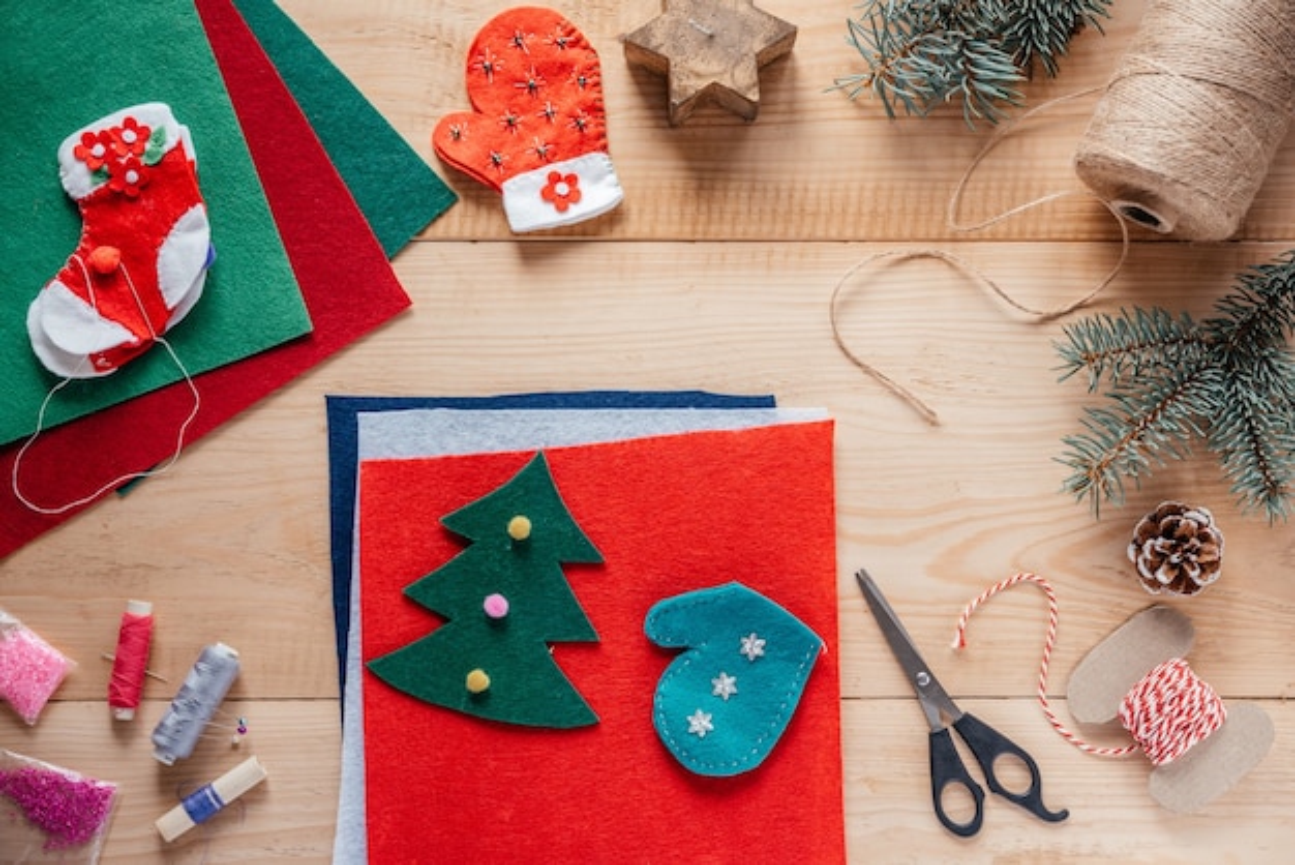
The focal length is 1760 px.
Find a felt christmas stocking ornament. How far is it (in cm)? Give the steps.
Pixel: (125, 243)
Endpoints: (89, 377), (160, 104)
Apparent size = √((160 - 89)² + (377 - 104)²) = 282 px
True size ≈ 11.8 cm
Depth = focal length · true size / apparent size = 1760 · 11.8 / 282 = 73.6 cm
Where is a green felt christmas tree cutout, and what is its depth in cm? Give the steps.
Pixel: (501, 611)
Endpoints: (476, 714), (543, 454)
Apparent size = √((543 - 476)² + (714 - 454)²) = 268 px
True size ≈ 11.2 cm
Depth = focal length · true size / apparent size = 1760 · 11.2 / 268 = 73.6 cm
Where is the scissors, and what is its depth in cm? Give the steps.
Pixel: (960, 725)
Endpoints: (855, 574), (1049, 822)
Apparent size = √((1049 - 855)² + (822 - 574)²) = 315 px
True size ≈ 13.3 cm
Depth = focal length · true size / apparent size = 1760 · 13.3 / 315 = 74.3 cm
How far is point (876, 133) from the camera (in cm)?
75.2
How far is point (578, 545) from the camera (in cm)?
73.7
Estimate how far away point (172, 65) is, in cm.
74.3
